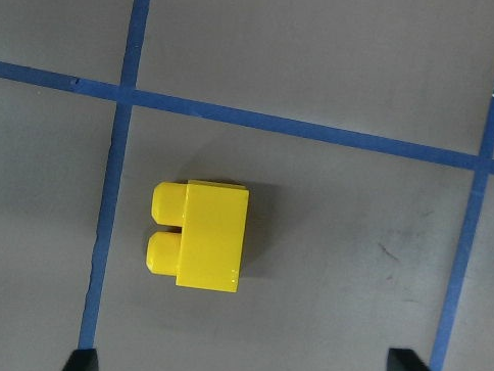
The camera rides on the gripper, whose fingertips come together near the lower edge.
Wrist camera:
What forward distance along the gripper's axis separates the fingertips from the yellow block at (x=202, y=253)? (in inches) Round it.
5 in
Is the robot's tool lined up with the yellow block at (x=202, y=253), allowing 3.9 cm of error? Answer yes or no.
Yes
